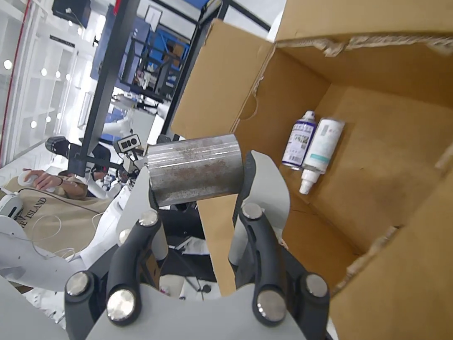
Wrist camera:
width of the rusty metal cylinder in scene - 3.5 cm.
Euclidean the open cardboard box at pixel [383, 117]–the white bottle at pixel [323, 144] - 9.2 cm.
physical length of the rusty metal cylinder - 4.9 cm.
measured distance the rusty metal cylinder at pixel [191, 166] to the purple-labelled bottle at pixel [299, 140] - 33.5 cm.
